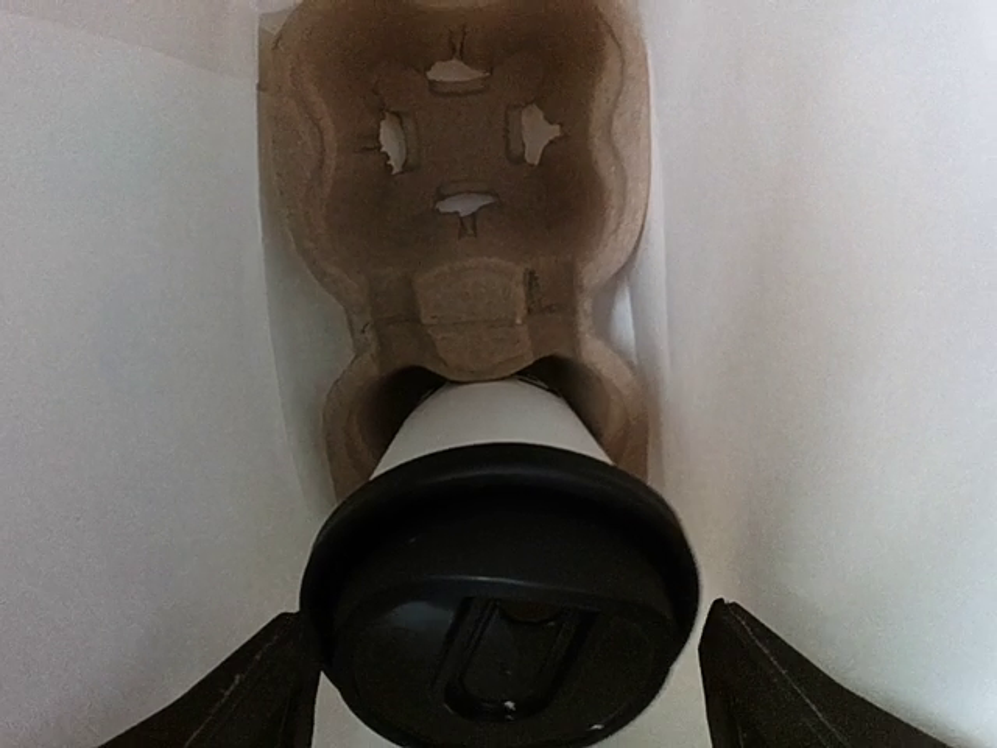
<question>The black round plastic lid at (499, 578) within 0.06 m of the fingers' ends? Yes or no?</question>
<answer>yes</answer>
